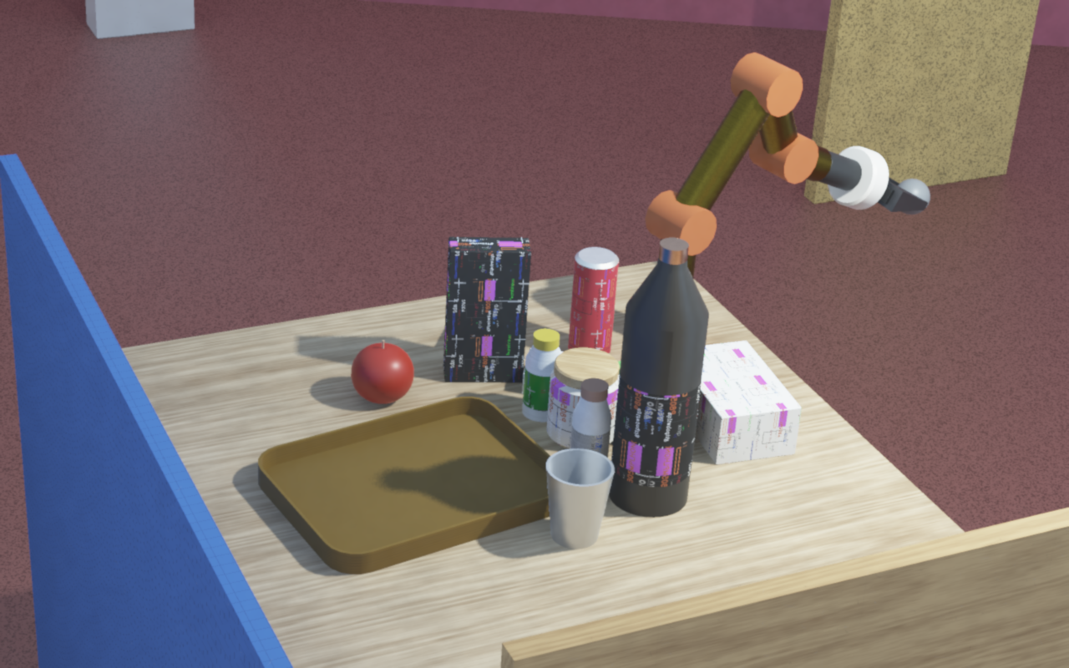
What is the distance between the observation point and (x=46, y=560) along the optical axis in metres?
2.40

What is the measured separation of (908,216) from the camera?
15.309 feet

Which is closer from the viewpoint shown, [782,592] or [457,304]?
[782,592]

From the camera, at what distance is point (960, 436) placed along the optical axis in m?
3.83

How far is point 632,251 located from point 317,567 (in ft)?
8.01

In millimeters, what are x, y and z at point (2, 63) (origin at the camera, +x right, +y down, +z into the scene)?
(-1367, -696, 5141)

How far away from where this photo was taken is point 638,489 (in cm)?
216.1

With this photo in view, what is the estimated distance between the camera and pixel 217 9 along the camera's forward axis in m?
5.57

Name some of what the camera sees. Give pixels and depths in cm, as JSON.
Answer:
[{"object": "can", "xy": [593, 299], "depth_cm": 241.6}]

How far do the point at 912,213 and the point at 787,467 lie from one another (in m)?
0.57

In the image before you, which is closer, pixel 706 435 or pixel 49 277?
pixel 49 277

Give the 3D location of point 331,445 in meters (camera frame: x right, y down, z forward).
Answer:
(-0.228, 0.125, 2.247)

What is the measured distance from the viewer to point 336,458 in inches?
87.95

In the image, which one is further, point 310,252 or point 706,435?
point 310,252

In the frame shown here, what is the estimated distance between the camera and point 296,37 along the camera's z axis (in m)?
5.42

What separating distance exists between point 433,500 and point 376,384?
195 mm

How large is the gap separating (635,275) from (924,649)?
1227mm

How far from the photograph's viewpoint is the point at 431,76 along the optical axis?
206.12 inches
